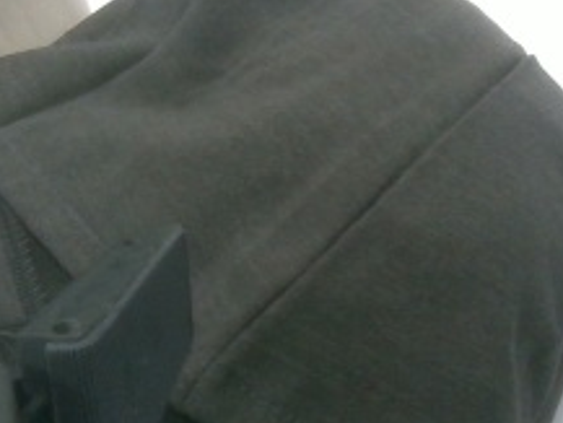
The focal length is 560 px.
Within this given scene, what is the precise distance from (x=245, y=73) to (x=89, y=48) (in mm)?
61

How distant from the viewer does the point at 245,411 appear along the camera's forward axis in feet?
0.413

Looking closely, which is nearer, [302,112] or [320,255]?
[320,255]

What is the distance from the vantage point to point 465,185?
15.5cm

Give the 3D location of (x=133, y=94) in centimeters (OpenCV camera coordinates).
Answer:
(-4.8, -3.9, 19.3)

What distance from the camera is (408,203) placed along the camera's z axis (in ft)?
0.488

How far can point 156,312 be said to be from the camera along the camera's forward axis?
0.084 m

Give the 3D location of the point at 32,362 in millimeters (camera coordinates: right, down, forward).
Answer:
(-28, 17, 67)

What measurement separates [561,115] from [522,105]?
0.019 metres

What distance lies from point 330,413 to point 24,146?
0.395ft

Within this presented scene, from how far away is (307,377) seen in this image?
0.422ft

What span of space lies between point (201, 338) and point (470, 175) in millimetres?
86

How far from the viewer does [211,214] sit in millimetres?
154

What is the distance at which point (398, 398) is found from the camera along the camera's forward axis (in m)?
0.128

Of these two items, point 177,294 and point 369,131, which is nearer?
point 177,294

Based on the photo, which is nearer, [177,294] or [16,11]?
[177,294]

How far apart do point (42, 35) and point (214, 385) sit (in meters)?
0.373

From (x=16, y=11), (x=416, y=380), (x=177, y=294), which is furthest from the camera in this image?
(x=16, y=11)

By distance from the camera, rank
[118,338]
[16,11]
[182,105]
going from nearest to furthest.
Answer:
[118,338] < [182,105] < [16,11]

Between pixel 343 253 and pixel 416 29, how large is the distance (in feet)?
0.292

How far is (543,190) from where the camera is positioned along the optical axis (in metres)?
0.164

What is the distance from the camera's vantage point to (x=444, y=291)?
0.139m

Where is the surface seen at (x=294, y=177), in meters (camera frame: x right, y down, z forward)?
(0.004, -0.009, 0.156)
